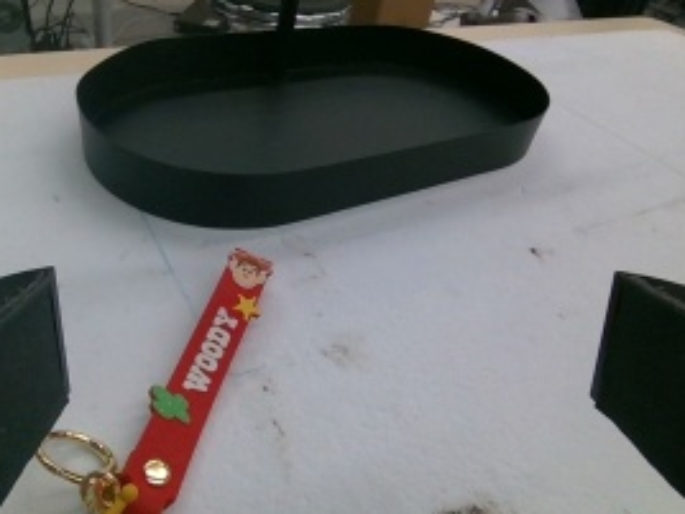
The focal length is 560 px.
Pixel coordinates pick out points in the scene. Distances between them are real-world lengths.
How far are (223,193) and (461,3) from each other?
270.6 cm

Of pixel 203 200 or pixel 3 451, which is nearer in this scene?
pixel 3 451

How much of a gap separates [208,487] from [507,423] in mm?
107

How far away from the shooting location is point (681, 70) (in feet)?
1.845

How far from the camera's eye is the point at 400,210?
292 mm

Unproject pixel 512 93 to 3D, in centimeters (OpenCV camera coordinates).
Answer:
(11.7, -11.4, 40.4)

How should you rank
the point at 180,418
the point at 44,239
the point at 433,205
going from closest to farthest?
the point at 180,418, the point at 44,239, the point at 433,205

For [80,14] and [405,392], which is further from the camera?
[80,14]

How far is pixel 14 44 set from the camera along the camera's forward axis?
1.374 meters

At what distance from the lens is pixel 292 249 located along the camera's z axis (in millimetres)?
253

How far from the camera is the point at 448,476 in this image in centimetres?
18.2

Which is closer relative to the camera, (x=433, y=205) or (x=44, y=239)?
(x=44, y=239)

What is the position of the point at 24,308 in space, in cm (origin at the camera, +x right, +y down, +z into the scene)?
(-4.4, 0.7, 7.3)

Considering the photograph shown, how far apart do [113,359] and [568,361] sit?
0.577ft

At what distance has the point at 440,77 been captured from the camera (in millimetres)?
434

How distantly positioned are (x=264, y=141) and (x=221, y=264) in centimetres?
10.9

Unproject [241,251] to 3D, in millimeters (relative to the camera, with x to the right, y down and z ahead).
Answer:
(-41, -2, 219)

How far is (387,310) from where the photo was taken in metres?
0.234

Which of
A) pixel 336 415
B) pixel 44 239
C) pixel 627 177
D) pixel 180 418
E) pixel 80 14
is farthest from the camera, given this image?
pixel 80 14

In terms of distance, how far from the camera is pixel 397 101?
1.294 feet

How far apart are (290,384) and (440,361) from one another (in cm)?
6.1

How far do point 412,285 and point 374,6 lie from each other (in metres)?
2.169

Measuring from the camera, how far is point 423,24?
2320 millimetres
